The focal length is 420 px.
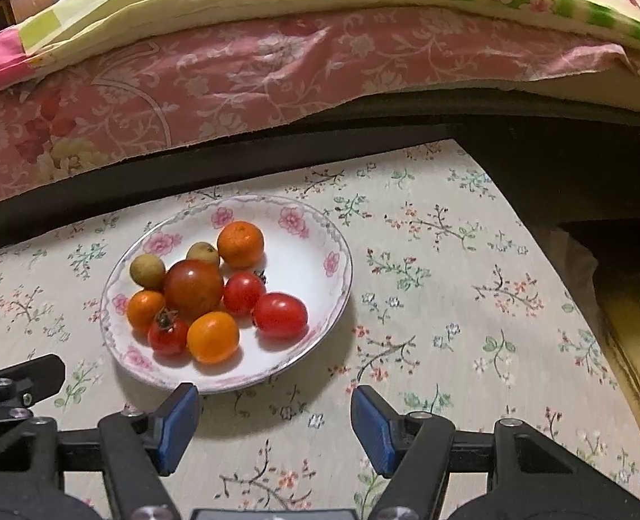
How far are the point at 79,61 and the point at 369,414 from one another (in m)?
0.43

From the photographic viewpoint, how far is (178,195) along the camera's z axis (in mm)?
411

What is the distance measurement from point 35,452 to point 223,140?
0.37m

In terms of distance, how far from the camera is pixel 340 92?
0.38 meters

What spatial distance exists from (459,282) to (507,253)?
5.8cm

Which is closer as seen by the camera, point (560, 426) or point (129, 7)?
point (560, 426)

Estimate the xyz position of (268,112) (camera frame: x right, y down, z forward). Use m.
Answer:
(-0.046, -0.140, 0.378)

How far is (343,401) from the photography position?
24.4 centimetres

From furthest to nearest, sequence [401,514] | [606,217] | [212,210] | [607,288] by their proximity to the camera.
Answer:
[607,288]
[606,217]
[212,210]
[401,514]

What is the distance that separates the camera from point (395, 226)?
0.35 metres

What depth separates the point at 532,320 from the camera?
26.9 cm

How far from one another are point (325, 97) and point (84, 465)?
1.202 ft

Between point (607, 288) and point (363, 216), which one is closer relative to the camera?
point (363, 216)

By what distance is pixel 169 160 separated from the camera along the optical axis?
1.294 ft

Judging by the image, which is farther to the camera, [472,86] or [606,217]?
[606,217]

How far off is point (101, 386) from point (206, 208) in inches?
6.71

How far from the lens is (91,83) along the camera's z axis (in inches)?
13.67

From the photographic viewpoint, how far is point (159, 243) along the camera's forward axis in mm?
330

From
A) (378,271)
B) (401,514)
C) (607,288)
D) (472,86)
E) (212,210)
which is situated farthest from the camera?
(607,288)

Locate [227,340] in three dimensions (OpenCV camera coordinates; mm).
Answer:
(-57, 50, 252)

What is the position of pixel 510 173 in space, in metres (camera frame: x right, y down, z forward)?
(0.230, -0.106, 0.460)

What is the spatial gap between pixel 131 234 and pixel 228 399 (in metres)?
0.22

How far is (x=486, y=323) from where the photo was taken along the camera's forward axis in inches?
10.72
